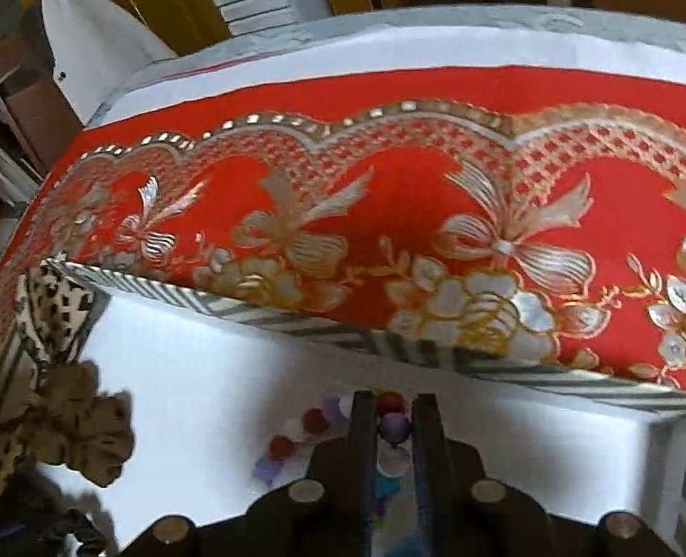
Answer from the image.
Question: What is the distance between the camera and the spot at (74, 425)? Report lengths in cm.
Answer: 17.9 cm

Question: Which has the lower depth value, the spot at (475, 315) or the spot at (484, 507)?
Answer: the spot at (484, 507)

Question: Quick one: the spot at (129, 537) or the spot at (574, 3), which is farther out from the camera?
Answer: the spot at (574, 3)

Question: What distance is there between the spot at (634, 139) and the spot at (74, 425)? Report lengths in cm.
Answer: 31.5 cm

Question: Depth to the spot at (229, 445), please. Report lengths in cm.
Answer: 16.5 cm

